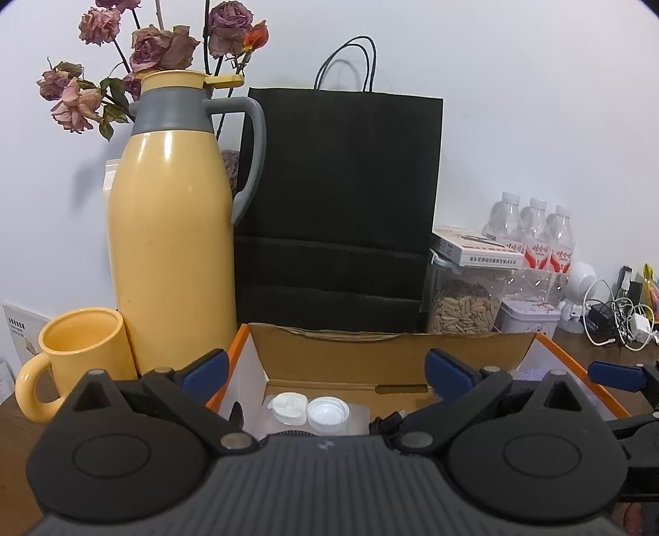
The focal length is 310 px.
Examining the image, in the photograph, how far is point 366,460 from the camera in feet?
0.173

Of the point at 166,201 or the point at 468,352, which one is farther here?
the point at 468,352

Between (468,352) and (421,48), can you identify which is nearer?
(468,352)

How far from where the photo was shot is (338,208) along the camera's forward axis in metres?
0.372

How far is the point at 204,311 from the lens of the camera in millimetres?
280

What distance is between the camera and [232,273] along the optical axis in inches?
12.54

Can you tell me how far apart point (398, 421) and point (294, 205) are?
0.278 meters

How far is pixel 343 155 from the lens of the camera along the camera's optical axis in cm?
35.5

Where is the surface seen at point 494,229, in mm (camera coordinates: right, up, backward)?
(277, 75, -450)

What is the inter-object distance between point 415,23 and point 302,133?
0.304m

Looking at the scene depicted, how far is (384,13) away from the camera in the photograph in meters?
0.368

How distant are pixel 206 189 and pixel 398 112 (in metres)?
0.240

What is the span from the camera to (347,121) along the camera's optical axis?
0.342 metres

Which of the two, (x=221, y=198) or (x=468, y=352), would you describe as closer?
(x=221, y=198)

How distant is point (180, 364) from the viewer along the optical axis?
0.890 ft

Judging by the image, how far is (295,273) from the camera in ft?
1.297

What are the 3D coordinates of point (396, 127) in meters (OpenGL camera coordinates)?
(0.084, 0.178, -0.334)

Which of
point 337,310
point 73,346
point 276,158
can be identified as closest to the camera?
point 73,346

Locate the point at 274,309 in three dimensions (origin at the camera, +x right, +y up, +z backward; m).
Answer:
(-0.070, -0.045, -0.408)

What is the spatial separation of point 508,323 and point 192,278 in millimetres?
413

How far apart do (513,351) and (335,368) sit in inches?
8.08

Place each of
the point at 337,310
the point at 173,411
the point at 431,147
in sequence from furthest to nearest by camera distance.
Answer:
the point at 337,310
the point at 431,147
the point at 173,411

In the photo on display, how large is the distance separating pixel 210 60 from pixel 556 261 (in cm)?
60.5
